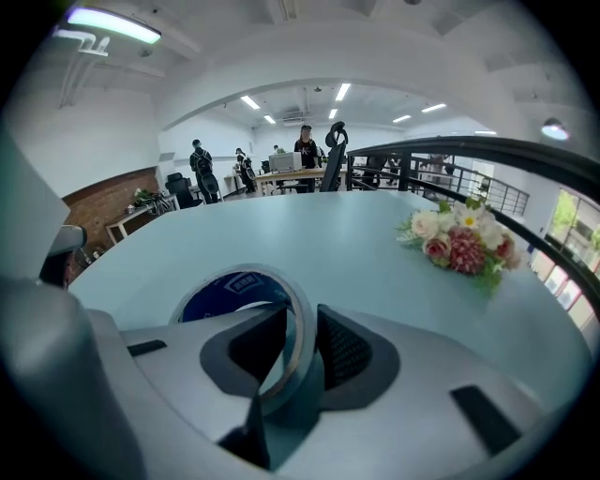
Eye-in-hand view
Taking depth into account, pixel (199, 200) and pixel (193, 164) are 777 mm apart.
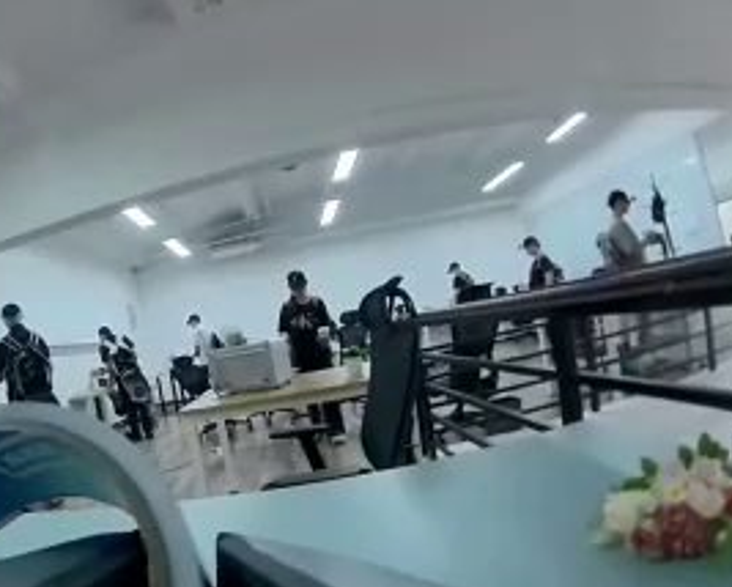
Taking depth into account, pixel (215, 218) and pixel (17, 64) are 3329 mm apart.
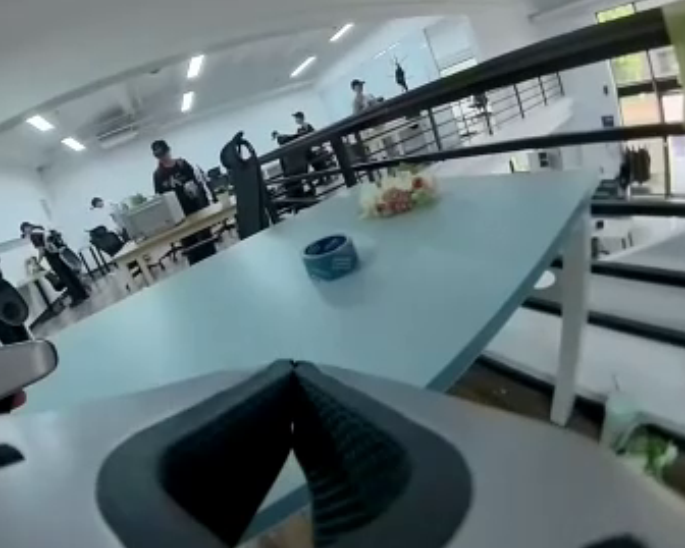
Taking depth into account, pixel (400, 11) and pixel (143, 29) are 3048 mm apart.
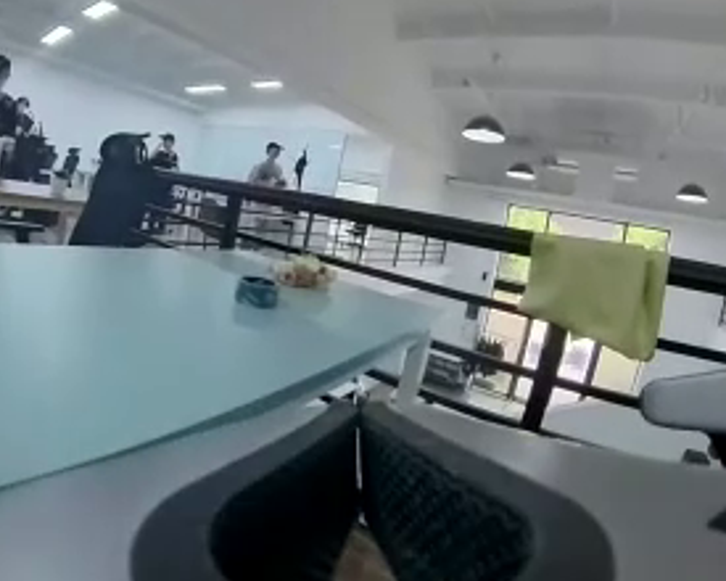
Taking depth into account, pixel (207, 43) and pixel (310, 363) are 3199 mm apart.
